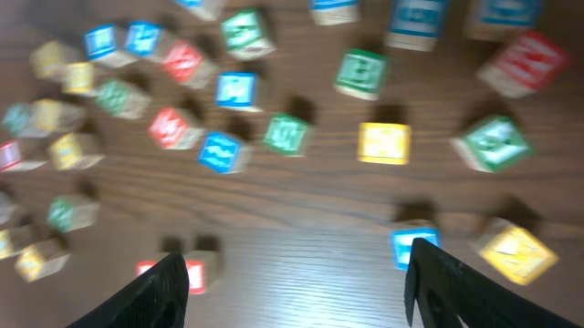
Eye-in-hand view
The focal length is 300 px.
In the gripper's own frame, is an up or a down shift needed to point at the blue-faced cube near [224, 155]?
Down.
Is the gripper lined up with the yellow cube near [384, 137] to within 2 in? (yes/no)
No.
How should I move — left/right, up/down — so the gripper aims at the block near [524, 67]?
6.2 in right, then 1.9 in up.
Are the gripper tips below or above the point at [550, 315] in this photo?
Above.
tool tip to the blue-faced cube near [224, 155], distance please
7.2 in.
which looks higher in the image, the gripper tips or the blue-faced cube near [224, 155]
The blue-faced cube near [224, 155].
